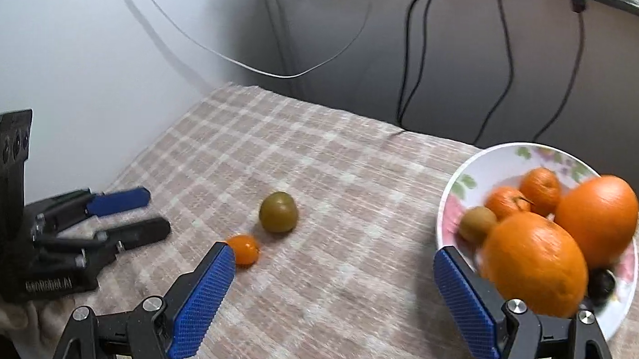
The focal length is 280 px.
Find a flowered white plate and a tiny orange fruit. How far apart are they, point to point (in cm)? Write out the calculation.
Flowered white plate: at (502, 165), depth: about 19.9 cm
Tiny orange fruit: at (245, 246), depth: about 20.0 cm
Offset in the image plane: about 21.5 cm
Depth offset = 20.0 - 19.9 = 0.1 cm
Distance = sqrt(offset in the image plane^2 + depth offset^2) = sqrt(21.5^2 + 0.1^2) = 21.5 cm
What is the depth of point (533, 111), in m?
0.302
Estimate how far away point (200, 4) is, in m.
0.348
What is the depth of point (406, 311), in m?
0.165
